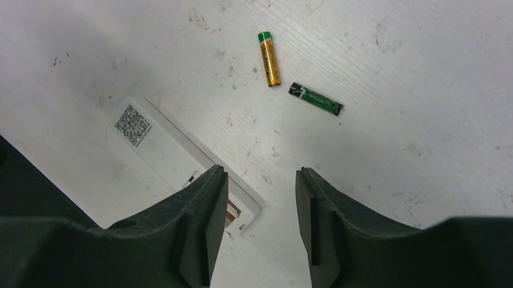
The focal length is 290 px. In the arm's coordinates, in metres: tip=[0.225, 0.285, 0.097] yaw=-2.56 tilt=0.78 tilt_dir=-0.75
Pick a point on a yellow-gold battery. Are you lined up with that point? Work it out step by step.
Yellow-gold battery: pixel (265, 38)
Where the gripper would land, going straight down: (286, 145)
Offset right in the image ~ -0.016 m
Offset up in the image ~ 0.086 m
Image right, in the arm's axes = (cos(yaw), sin(yaw)) = (cos(-2.56), sin(-2.56)) = (-0.836, -0.549)
Image up, in the arm's axes = (-sin(yaw), cos(yaw)) = (0.549, -0.836)
Move = offset right * image right + offset up * image up = -0.016 * (-0.836, -0.549) + 0.086 * (0.549, -0.836) = (0.061, -0.063) m
New position = tip + move = (0.225, 0.285) + (0.061, -0.063) = (0.286, 0.222) m
Distance to move = sqrt(0.061**2 + (-0.063)**2) = 0.088 m
Lined up (within 0.02 m)? 0.088 >= 0.02, so no
